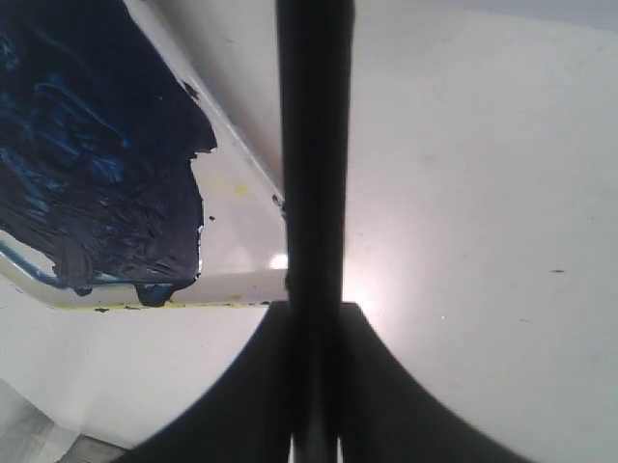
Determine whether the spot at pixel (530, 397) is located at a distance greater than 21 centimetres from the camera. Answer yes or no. yes
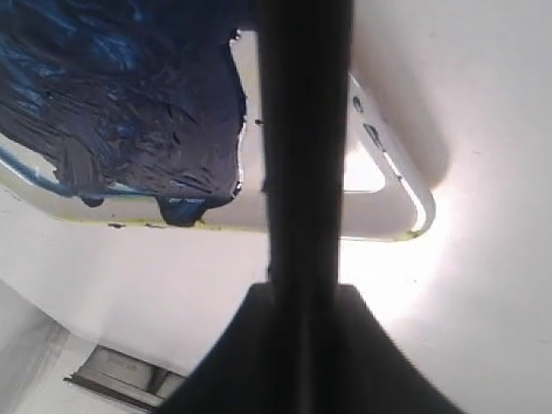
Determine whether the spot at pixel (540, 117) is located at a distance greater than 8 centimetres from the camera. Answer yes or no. yes
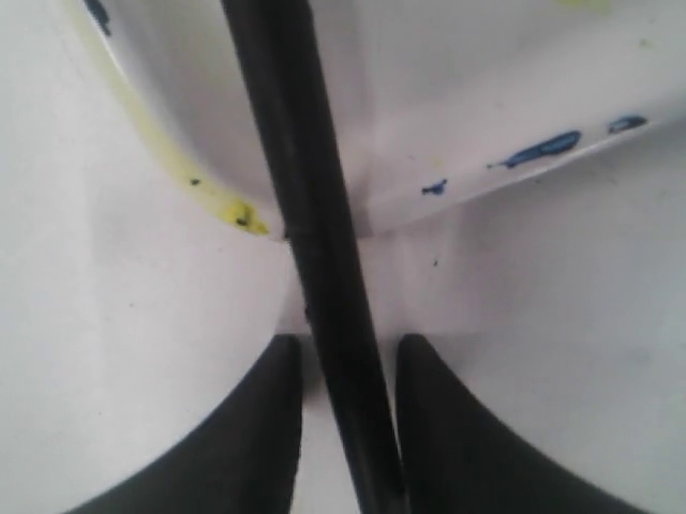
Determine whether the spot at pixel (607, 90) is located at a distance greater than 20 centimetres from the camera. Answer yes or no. no
